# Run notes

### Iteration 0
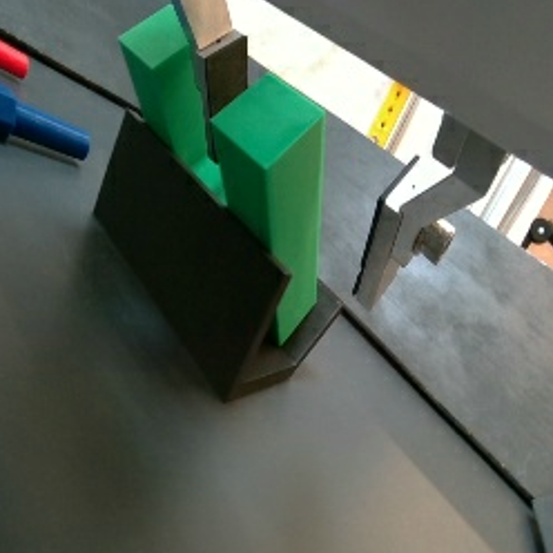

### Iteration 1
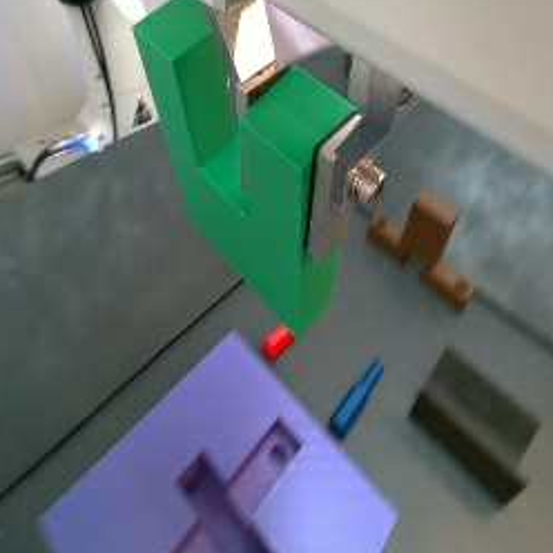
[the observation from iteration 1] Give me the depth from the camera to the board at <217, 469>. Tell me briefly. Roughly 0.337 meters from the viewpoint.
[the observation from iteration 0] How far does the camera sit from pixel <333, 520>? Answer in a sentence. Its depth is about 0.131 meters.
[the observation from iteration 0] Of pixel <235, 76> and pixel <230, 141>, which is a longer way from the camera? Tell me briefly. Pixel <235, 76>, by depth.
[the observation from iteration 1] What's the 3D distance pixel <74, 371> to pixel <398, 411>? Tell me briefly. Best guess: 0.395 meters.
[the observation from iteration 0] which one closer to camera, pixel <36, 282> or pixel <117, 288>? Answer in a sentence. Pixel <36, 282> is the nearer one.
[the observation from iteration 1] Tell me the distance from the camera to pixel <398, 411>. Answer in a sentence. It's about 0.448 meters away.
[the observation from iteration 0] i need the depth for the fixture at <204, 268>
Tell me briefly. 0.152 meters.
